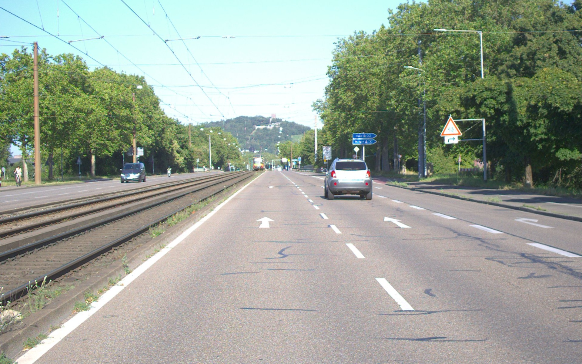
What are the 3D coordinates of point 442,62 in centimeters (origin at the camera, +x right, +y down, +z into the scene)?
(1117, -837, 7584)

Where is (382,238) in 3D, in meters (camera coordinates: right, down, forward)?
(1.89, 1.21, 21.04)

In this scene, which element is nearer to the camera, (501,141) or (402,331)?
(402,331)

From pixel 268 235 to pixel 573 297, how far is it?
10.6 meters

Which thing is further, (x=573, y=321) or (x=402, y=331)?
(x=573, y=321)

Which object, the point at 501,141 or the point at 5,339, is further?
the point at 501,141

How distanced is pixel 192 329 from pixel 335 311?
1.90m

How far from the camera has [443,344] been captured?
8859 millimetres

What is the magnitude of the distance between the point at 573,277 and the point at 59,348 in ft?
25.8

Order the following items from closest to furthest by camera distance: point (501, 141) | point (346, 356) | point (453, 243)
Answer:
1. point (346, 356)
2. point (453, 243)
3. point (501, 141)

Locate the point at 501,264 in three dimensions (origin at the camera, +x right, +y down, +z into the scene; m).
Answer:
(3.19, 1.29, 15.56)

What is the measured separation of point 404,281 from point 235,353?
536 centimetres

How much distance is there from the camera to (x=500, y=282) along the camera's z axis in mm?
13276

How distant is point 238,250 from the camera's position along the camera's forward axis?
17971 millimetres

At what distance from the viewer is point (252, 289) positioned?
12.6 metres

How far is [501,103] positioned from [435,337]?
39.1 metres

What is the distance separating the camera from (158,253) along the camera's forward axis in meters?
17.1

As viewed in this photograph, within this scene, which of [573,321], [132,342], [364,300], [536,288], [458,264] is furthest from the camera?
[458,264]

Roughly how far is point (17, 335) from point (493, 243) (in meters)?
12.8

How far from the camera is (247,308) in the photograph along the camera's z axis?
35.8 ft

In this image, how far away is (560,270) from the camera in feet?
48.4

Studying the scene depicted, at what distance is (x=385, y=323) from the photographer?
9.98m

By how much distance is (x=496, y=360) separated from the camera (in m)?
8.10
